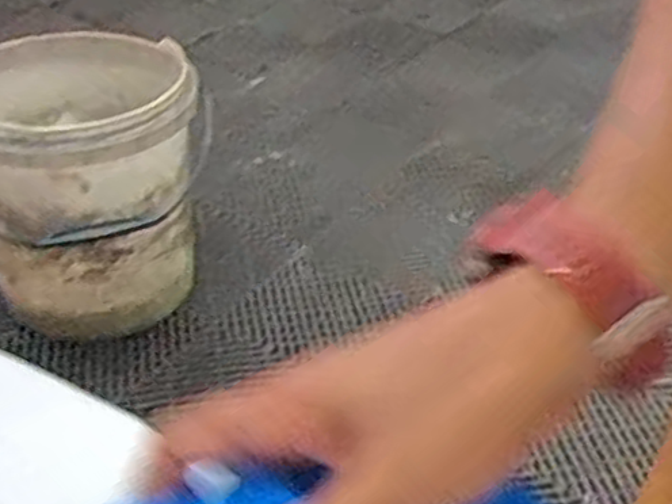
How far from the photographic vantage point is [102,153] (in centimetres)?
95.8

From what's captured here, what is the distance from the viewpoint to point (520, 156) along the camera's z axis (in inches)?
64.02

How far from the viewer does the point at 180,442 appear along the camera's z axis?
0.299m

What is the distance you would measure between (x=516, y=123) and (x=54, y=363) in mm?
952

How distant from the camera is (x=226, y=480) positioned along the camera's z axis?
293 millimetres

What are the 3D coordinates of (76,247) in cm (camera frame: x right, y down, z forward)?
(-29.8, -0.5, 101.9)

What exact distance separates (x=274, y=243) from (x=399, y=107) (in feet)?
1.888

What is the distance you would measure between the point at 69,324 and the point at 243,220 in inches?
13.40

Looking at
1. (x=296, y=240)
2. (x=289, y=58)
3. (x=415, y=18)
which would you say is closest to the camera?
(x=296, y=240)

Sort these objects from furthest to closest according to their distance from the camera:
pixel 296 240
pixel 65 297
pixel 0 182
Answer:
pixel 296 240, pixel 65 297, pixel 0 182

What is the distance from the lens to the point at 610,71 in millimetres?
1763

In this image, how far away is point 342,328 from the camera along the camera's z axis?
1221 mm

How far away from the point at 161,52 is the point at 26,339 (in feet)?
1.296

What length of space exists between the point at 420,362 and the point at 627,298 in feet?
0.218

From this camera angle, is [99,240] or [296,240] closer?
[99,240]

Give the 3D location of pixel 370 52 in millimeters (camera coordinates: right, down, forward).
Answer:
(73, -421, 1863)

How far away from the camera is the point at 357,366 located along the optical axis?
28.0cm

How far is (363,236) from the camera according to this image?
4.501 feet

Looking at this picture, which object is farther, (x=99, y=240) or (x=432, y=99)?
(x=432, y=99)

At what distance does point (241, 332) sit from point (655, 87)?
0.938 m

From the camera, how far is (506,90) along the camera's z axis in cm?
166.9

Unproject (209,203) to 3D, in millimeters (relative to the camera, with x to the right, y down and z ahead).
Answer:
(-194, -73, 1353)

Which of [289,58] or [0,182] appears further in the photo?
[289,58]
